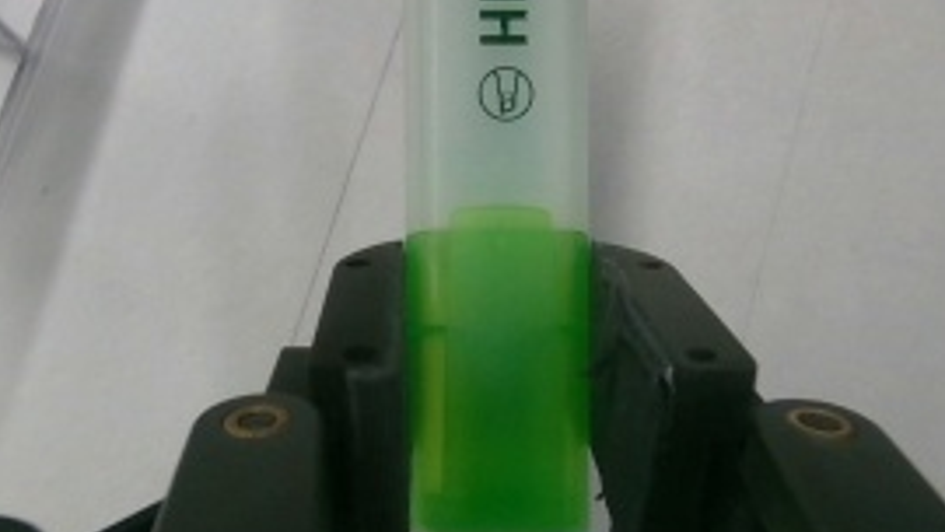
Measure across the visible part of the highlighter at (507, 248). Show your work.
Physical span ≈ 2.2 cm
Edge pixels: (404, 248), (589, 248)
Span in pixels = 589 − 404 = 185 px
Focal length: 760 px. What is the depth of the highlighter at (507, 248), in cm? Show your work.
Depth = focal length × physical span / span in pixels = 760 × 2.2 / 185 = 9.0 cm
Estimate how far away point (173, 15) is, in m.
0.18
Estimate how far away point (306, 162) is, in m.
0.17
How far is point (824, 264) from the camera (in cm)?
15.9
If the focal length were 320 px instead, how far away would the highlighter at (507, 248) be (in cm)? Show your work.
Depth = focal length × physical span / span in pixels = 320 × 2.2 / 185 = 3.8 cm
